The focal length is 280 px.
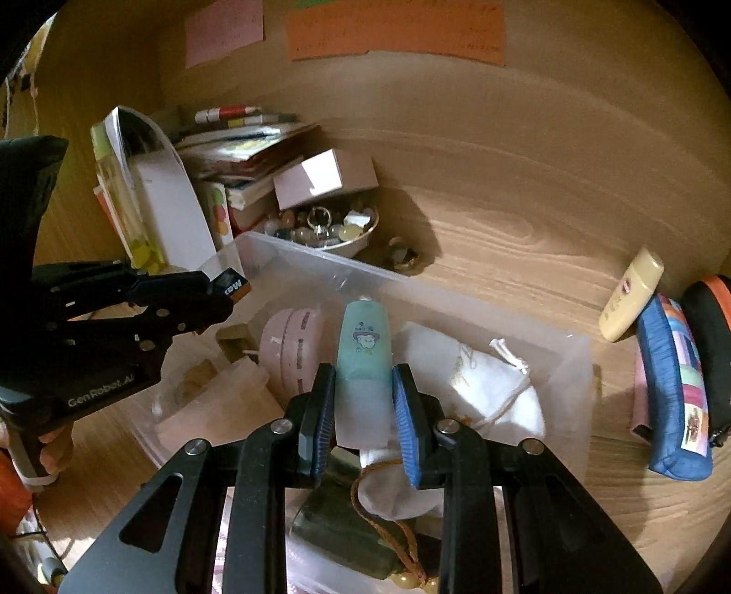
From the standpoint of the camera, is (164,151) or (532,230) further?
(532,230)

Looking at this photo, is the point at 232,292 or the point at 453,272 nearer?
the point at 232,292

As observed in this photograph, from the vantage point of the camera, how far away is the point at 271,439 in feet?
0.23

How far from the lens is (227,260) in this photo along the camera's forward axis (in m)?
0.20

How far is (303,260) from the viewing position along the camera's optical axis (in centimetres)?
19.4

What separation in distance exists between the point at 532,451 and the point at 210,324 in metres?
0.16

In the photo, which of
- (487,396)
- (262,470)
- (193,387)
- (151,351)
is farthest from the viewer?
(193,387)

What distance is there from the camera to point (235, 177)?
8.19 inches

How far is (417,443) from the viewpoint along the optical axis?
2.80 inches

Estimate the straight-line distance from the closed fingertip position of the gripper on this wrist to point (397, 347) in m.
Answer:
0.03

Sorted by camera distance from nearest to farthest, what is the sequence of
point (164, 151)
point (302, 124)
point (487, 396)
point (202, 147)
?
point (487, 396), point (164, 151), point (202, 147), point (302, 124)

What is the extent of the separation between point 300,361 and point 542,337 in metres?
0.14

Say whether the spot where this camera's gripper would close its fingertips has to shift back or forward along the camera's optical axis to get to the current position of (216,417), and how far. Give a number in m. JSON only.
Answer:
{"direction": "back", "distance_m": 0.034}

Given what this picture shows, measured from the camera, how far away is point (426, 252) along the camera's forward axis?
0.976 ft

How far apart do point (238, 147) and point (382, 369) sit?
21.1 cm

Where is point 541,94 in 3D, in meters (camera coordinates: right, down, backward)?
(0.146, -0.169, -0.144)

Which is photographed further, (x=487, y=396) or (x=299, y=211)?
(x=299, y=211)

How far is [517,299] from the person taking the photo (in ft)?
0.84

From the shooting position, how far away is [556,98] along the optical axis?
5.50 inches

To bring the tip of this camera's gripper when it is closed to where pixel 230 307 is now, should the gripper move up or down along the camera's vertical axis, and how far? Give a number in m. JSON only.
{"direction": "up", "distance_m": 0.035}

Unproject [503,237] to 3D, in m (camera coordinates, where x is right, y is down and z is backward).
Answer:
(0.141, -0.066, -0.249)

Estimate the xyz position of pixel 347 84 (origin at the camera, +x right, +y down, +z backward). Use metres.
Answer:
(-0.013, -0.207, -0.207)

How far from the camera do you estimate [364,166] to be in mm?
244

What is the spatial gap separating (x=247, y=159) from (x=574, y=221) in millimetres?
292

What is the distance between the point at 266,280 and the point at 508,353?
0.645 ft

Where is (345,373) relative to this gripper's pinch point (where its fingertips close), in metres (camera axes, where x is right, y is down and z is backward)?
(-0.008, -0.007, 0.013)

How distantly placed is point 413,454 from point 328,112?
29.0 cm
